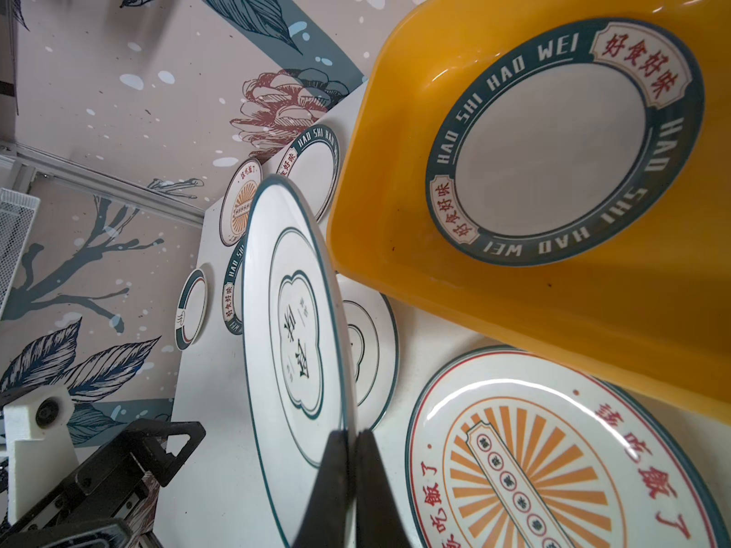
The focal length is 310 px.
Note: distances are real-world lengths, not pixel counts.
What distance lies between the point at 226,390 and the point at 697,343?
58.1 centimetres

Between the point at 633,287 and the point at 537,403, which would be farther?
the point at 537,403

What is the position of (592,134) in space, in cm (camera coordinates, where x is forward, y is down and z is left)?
(21.9, -9.1, -15.6)

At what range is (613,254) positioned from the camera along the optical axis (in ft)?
0.691

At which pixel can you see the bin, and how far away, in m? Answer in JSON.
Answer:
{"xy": [530, 331], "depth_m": 0.187}

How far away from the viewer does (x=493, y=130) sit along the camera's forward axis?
269 mm

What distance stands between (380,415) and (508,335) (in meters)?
0.162

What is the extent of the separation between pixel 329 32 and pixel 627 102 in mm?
349

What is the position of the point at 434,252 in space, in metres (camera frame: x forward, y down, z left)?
(0.302, -0.019, -0.066)

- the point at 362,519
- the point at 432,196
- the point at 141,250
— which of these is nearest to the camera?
the point at 362,519

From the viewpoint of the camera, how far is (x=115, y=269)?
2.331ft

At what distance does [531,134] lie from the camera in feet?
0.809

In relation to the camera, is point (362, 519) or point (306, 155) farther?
point (306, 155)

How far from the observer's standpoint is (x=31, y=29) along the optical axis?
15.55 inches

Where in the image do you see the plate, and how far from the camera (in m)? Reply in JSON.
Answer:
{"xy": [293, 331], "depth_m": 0.174}

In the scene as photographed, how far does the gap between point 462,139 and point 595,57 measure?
102mm

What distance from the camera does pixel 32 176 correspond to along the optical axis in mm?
602

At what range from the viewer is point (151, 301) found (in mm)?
757

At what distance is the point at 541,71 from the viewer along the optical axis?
25.2 cm
